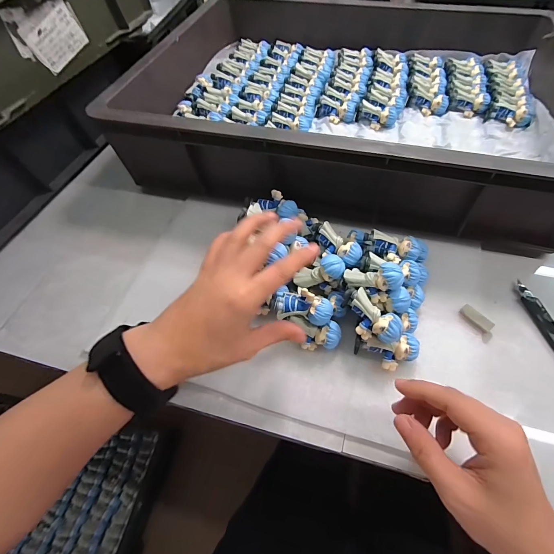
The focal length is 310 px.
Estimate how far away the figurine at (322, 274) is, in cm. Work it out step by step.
Endpoints: (293, 278), (343, 278)
Actual size ≈ 5.4 cm
Size in the image = 343 - 293 = 50 px
Depth = focal length · actual size / size in the image = 310 · 5.4 / 50 = 33.5 cm
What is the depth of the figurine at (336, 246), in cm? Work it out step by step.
Endpoints: (310, 229), (361, 259)
Actual size ≈ 6.5 cm
Size in the image = √((361 - 310)² + (259 - 229)²) = 59 px
Depth = focal length · actual size / size in the image = 310 · 6.5 / 59 = 34.2 cm
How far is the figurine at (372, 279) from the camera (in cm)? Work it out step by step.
Endpoints: (346, 285), (403, 273)
Actual size ≈ 5.8 cm
Size in the image = √((403 - 346)² + (285 - 273)²) = 58 px
Depth = focal length · actual size / size in the image = 310 · 5.8 / 58 = 31.0 cm
